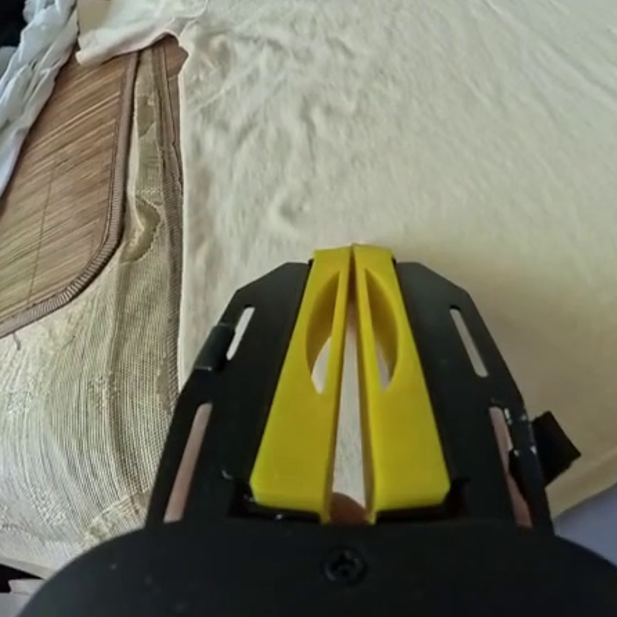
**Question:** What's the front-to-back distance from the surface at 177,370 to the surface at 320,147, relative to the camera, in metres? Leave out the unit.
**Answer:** 0.05

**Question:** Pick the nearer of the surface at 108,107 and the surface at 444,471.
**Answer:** surface at 444,471

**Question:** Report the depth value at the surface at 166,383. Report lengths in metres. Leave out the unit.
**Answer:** 0.19

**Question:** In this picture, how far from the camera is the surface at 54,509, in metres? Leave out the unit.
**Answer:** 0.18

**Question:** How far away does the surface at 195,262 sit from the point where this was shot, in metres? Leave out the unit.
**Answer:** 0.23

